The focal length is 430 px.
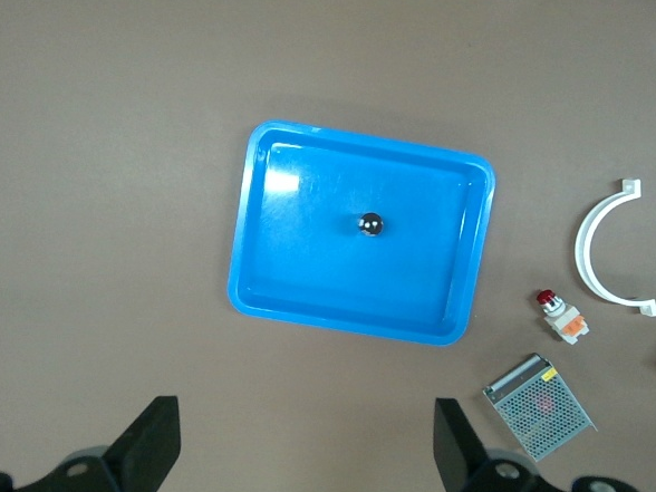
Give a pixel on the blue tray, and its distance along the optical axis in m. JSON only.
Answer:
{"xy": [353, 322], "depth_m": 0.593}

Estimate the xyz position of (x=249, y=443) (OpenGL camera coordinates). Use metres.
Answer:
(-0.117, -0.294, -0.635)

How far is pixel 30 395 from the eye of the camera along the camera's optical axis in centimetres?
62.5

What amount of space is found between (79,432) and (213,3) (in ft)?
2.095

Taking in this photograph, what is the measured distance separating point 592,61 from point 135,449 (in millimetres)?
711

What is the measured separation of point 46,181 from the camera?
0.603m

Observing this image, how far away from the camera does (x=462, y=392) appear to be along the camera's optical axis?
0.632 metres

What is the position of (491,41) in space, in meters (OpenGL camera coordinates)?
(0.225, 0.280, -0.595)

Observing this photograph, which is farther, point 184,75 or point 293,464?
point 293,464

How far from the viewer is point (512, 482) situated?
0.321ft

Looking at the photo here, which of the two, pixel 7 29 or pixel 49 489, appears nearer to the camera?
pixel 49 489

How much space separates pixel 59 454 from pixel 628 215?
90.4 centimetres

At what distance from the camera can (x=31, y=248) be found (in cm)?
61.0

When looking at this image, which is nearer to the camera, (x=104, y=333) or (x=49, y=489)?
(x=49, y=489)

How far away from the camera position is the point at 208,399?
24.76 inches

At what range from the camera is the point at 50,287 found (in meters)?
0.614

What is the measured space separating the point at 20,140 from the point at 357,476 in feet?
2.236

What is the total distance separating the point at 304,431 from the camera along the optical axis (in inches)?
24.96

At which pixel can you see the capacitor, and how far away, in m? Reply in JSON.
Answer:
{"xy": [369, 223], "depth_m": 0.557}
